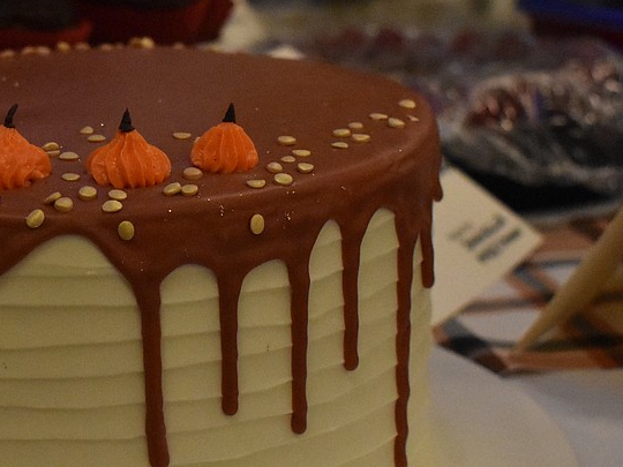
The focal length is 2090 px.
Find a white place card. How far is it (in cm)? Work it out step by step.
Pixel: (473, 243)
Endpoints: (443, 321), (483, 189)
Size in the image = sqrt((483 - 443)**2 + (321 - 189)**2) = 138 px
Actual size ~ 5.3 cm
Distance from the camera = focal length * actual size / size in the image = 2090 * 5.3 / 138 = 80.3 cm
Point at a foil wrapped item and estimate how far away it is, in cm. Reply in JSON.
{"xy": [528, 105], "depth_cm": 91.4}
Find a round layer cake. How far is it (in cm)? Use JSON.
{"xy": [77, 332], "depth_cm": 57.4}
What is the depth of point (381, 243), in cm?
61.5
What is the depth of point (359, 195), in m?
0.601
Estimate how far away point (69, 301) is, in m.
0.572
